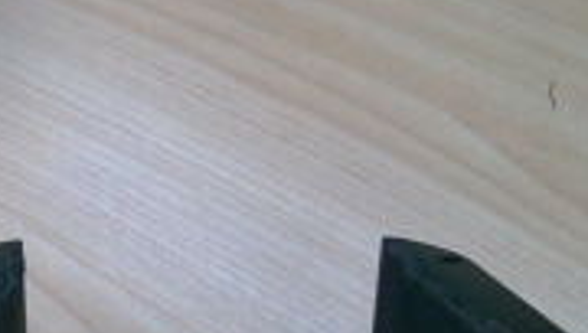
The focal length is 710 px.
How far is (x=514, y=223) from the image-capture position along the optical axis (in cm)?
19.1

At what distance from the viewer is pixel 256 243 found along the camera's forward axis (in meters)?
0.18

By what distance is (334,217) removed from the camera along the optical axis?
18.8 cm

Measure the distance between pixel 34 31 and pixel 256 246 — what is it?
0.354 feet

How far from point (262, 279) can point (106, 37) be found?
0.10 m

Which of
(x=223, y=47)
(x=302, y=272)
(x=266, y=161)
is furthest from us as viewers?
(x=223, y=47)

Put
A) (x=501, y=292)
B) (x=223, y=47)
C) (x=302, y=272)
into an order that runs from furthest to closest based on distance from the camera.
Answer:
(x=223, y=47)
(x=302, y=272)
(x=501, y=292)

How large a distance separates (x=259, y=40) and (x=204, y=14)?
22mm

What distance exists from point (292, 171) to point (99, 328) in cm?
6.7

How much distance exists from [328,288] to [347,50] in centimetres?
8.1

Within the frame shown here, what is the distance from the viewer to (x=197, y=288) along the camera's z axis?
172mm

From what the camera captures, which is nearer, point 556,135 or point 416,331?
point 416,331

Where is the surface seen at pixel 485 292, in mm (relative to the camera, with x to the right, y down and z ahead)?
(21, 15, 87)

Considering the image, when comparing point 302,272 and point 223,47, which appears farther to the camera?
point 223,47

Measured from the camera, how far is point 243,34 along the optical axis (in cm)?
22.8

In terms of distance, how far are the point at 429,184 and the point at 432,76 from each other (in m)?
0.04

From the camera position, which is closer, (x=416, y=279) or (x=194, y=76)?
(x=416, y=279)

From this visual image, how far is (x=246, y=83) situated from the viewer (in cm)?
21.5

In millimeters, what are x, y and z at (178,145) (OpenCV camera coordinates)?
(-33, -6, 199)

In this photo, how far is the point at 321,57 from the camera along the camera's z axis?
223mm

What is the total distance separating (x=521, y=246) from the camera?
0.19 meters

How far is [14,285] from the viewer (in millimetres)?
86

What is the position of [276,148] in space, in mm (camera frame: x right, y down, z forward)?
(-6, -5, 201)
